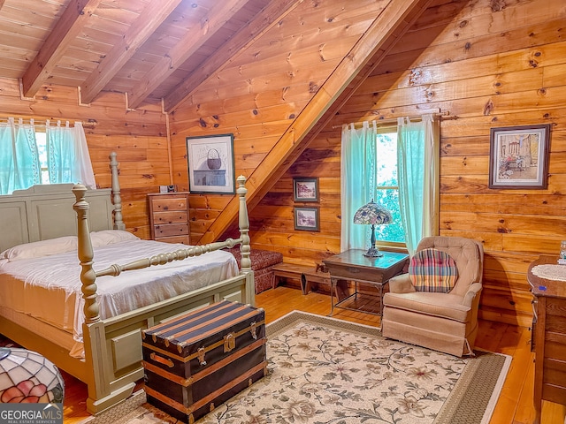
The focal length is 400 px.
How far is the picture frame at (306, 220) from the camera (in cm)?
479.3
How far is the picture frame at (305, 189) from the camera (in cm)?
475.0
